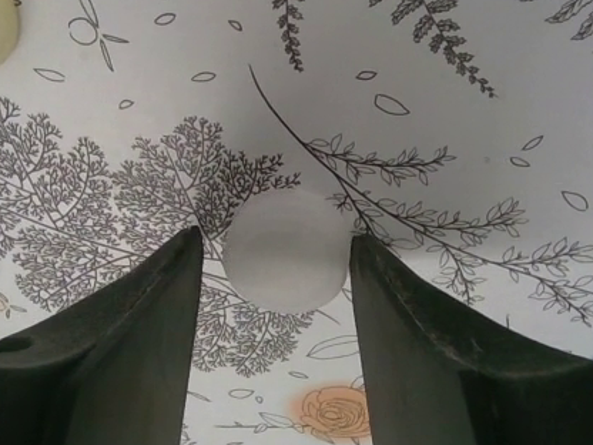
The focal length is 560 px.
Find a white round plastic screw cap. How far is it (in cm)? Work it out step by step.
Pixel: (288, 237)
Edges: (281, 311), (292, 190)
Size in pixels = sqrt((292 - 281)^2 + (311 - 190)^2) = 121 px
Actual size: about 3.1 cm
Depth = focal length * actual size / size in pixels = 560 * 3.1 / 121 = 14.3 cm
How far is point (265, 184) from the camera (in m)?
0.14
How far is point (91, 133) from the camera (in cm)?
14.2
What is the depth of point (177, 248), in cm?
12.6
